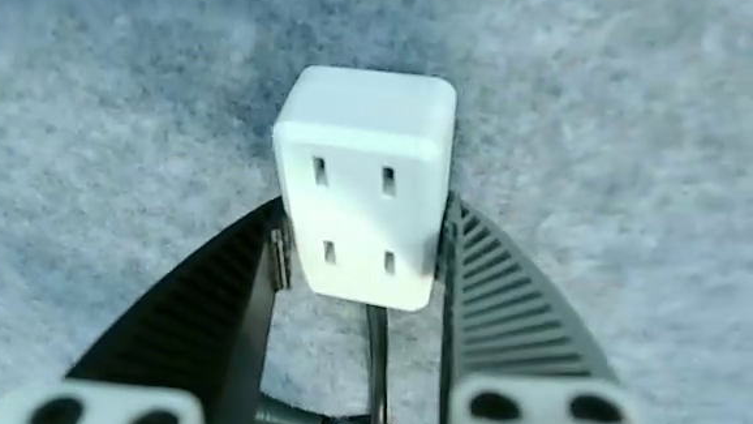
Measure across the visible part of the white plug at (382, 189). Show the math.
Actual span ≈ 3.4 cm
Endpoints: (280, 179), (446, 196)
Apparent span = √((446 − 280)² + (196 − 179)²) = 167 px
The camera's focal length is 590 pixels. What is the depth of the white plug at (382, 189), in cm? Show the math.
Distance = focal length × actual span ÷ apparent span = 590 × 3.4 ÷ 167 = 12.0 cm
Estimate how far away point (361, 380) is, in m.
0.208
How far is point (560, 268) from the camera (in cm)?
14.9
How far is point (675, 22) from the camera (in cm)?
11.0
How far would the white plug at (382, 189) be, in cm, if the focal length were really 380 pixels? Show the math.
Distance = focal length × actual span ÷ apparent span = 380 × 3.4 ÷ 167 = 7.7 cm
